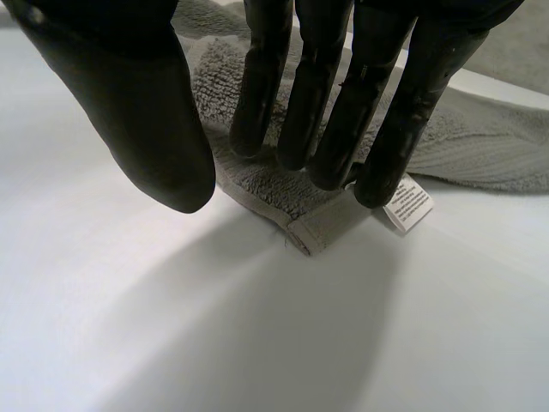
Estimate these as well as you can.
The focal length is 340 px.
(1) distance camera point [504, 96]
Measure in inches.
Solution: 20.8 inches.
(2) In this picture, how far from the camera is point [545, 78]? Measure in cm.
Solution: 54.3 centimeters.
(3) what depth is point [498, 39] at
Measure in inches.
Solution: 22.0 inches.
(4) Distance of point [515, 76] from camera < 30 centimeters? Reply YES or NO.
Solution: NO.
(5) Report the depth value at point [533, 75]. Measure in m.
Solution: 0.550 meters.
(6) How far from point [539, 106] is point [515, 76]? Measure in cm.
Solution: 8.2 centimeters.
